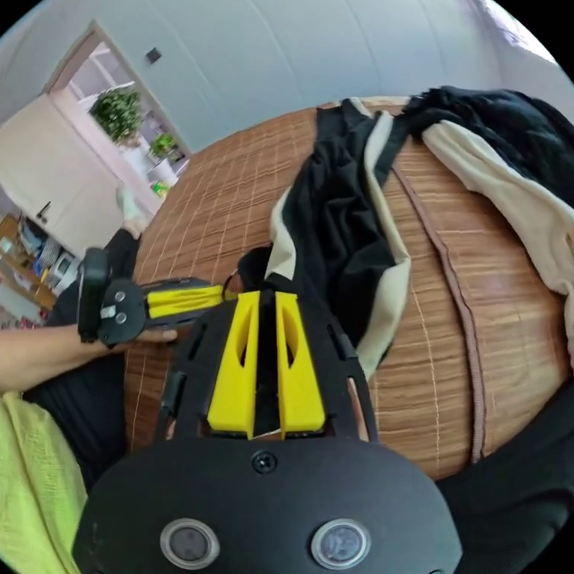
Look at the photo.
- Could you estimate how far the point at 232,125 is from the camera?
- 1227 millimetres
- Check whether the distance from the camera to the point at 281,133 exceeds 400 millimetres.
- yep
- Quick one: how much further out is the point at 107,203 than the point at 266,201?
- 995 millimetres
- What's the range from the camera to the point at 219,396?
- 63 millimetres
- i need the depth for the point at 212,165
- 681 millimetres
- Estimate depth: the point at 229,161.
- 642 millimetres
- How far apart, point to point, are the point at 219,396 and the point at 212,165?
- 826 millimetres
